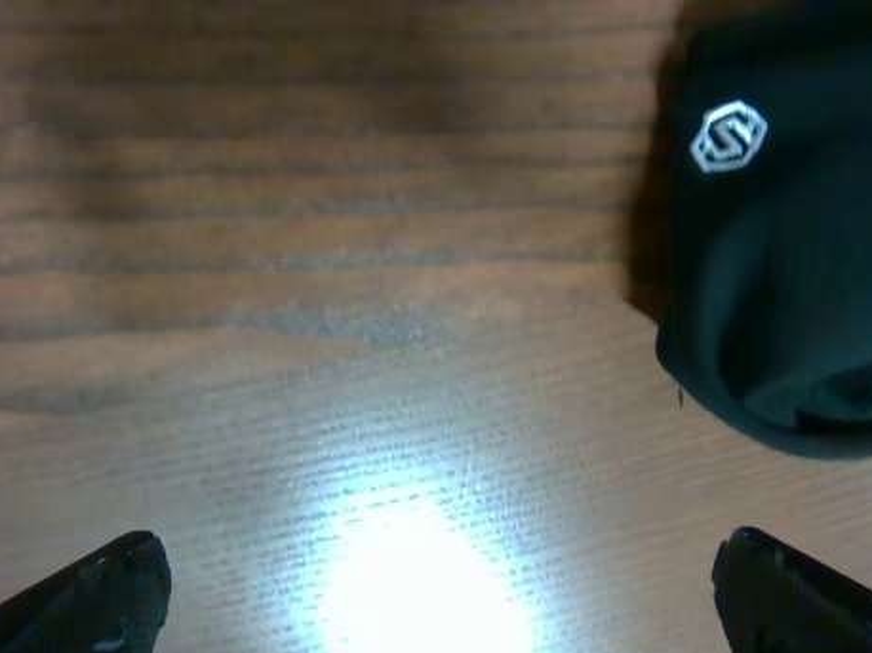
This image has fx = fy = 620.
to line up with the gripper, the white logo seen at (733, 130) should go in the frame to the left.
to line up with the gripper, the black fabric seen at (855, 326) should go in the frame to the left.
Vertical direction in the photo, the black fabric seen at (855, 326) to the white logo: up.
